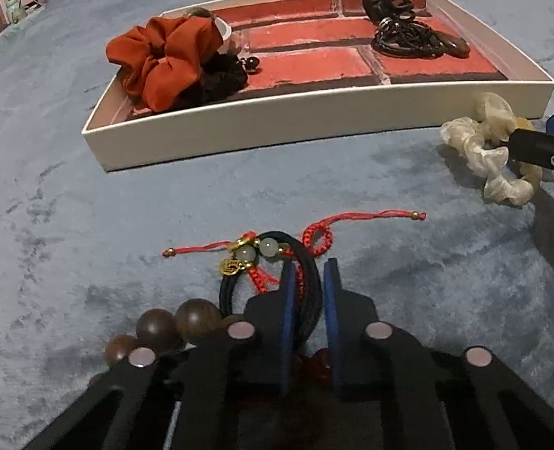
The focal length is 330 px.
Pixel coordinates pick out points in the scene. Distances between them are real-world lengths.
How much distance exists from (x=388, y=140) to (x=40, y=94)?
1.309 ft

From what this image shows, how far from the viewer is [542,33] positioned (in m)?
0.271

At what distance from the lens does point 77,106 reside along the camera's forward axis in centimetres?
26.2

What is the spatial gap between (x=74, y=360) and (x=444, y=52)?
361mm

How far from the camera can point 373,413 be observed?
10.2 cm

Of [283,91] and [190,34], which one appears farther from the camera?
[283,91]

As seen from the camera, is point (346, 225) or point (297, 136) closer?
point (346, 225)

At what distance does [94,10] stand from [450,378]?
31.90 inches

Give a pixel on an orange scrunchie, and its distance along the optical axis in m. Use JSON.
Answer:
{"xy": [165, 58], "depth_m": 0.214}

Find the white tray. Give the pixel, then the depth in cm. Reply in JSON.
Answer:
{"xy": [307, 111], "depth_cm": 17.2}

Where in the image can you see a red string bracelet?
[323, 233]

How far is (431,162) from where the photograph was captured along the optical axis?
16.7 cm

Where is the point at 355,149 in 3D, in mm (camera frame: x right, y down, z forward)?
(45, -43, 180)

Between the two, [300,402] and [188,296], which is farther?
[188,296]

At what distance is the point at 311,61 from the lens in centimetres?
25.0

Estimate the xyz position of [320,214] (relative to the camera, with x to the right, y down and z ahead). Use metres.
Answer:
(0.021, -0.005, 0.158)

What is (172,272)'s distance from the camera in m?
0.151

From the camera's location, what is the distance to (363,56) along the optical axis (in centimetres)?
24.7

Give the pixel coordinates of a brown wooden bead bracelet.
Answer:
(159, 325)

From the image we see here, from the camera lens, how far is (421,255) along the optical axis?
13.6cm

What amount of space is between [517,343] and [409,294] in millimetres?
55

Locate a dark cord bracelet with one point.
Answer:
[307, 259]
